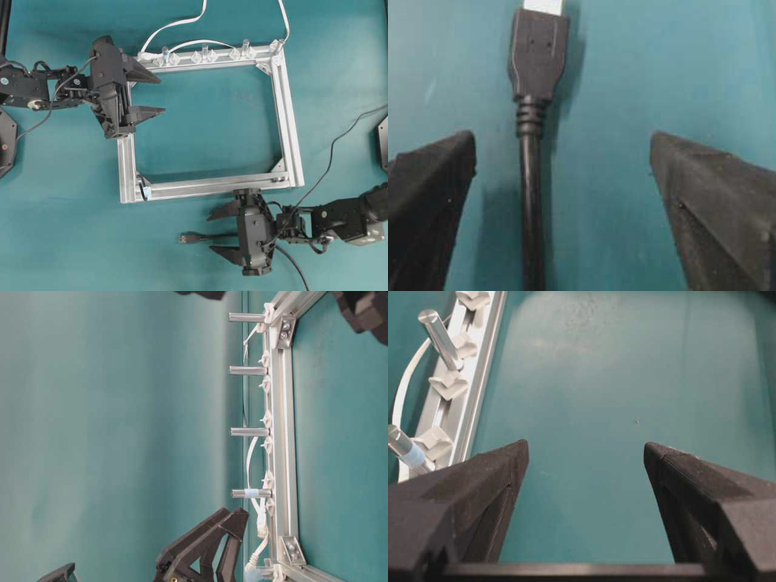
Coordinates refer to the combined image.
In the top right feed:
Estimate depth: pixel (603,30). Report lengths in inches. 7.4
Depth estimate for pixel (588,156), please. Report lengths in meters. 0.173
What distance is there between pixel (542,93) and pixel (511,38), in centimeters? 1.7
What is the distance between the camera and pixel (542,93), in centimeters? 16.3
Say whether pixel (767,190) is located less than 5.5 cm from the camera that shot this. Nope
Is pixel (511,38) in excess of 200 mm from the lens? Nope
